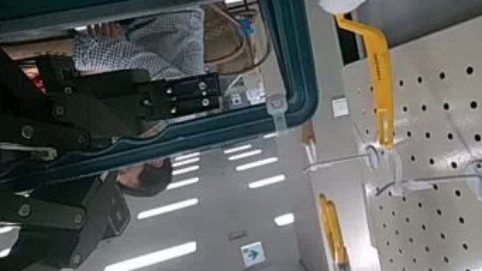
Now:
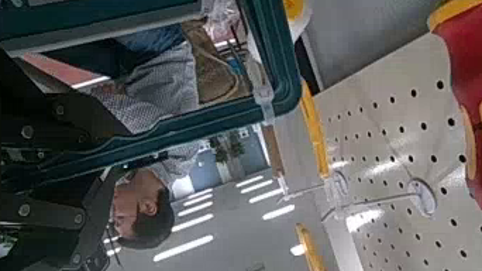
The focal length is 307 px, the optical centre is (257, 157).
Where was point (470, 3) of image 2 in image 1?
out of view
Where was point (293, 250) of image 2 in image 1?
[277, 220]
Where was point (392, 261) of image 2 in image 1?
[418, 242]
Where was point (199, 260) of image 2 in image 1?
[183, 221]
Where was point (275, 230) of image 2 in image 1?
[261, 199]
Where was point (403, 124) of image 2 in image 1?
[478, 99]
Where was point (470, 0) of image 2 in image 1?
out of view
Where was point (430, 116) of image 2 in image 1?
out of view
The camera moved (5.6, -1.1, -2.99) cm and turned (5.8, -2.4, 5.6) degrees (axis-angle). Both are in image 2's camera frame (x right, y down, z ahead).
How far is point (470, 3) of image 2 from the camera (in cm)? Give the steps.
Match in image 1: out of view, so can't triangulate
Estimated depth ≈ 8.8 cm
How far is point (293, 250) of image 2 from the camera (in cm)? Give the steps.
Match in image 1: (277, 220)
Lens distortion: small
With the camera's turn undone = (277, 220) rotated by (-5.8, 2.4, -5.6) degrees = (298, 250)
Parallax in x = 298 - 293 = 5 px, too small to triangulate
Estimated depth ≈ 338.1 cm
